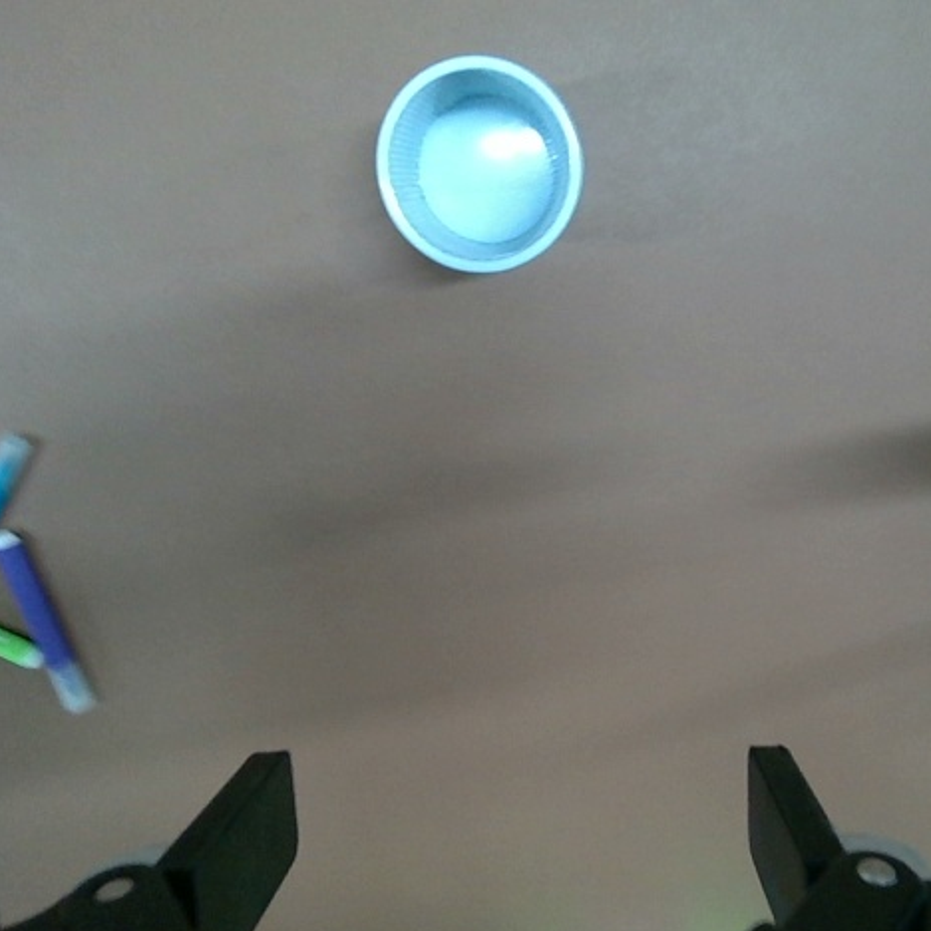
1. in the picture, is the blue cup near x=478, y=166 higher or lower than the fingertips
In the picture, the blue cup near x=478, y=166 appears higher than the fingertips.
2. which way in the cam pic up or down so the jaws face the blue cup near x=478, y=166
Nudge it up.
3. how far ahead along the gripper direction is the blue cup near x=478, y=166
11 inches or so.
